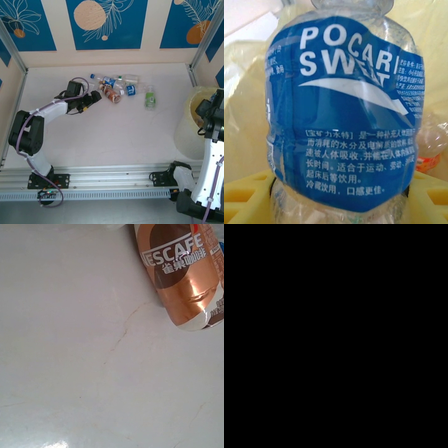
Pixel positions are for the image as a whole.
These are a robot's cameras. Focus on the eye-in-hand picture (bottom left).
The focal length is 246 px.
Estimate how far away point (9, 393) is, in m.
0.149
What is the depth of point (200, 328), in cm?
19.2
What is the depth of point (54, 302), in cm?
16.4
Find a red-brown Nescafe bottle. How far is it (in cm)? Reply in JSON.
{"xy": [188, 269], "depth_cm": 17.4}
